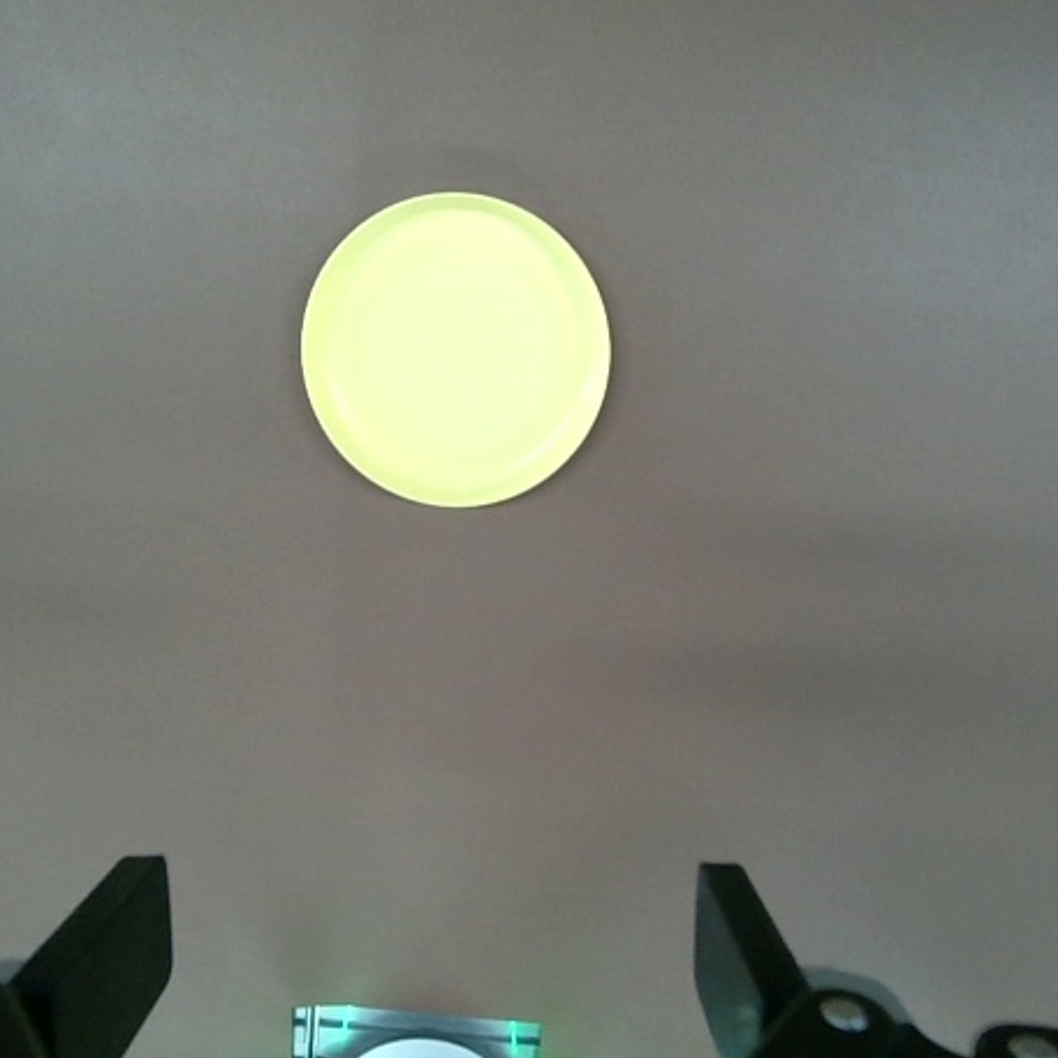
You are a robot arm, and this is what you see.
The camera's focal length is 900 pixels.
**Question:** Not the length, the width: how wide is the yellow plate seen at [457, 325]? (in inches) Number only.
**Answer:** 7.4

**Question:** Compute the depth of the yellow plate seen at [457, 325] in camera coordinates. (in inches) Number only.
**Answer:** 21.5

